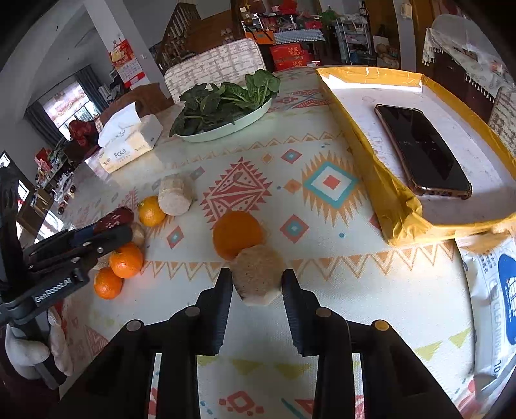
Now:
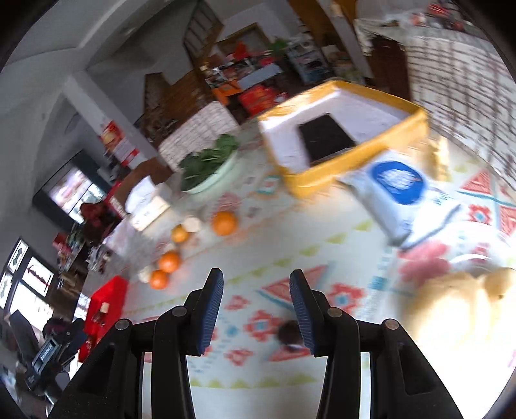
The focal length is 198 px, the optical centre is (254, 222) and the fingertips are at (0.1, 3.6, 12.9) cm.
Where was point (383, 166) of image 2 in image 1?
[506, 261]
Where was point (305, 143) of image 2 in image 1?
[393, 140]
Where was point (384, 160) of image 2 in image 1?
[507, 252]
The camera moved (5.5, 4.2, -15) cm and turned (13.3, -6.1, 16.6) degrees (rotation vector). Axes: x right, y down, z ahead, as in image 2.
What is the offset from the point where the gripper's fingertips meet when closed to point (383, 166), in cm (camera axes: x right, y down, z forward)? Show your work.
Match in image 1: (506, 261)
Lens distortion: too large to triangulate
Depth by eye ~ 17.1 cm
Right of the camera ~ 13.5 cm
Down from the camera ~ -6.0 cm
From the fingertips = (right, down, depth) - fingertips = (13.5, -6.0, 17.1) - (0.1, 3.6, 12.9) = (13.4, -9.6, 4.2) cm
If I closed now, would that point be between the fingertips? no
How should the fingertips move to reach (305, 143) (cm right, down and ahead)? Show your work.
Match in image 1: (393, 140)
Lens distortion: too large to triangulate
Depth by eye ~ 31.0 cm
Right of the camera ~ 8.6 cm
Down from the camera ~ -13.4 cm
From the fingertips = (right, down, depth) - fingertips = (8.6, -13.4, 31.0) - (0.1, 3.6, 12.9) = (8.5, -17.0, 18.1) cm
If I closed now, would that point be between the fingertips? no
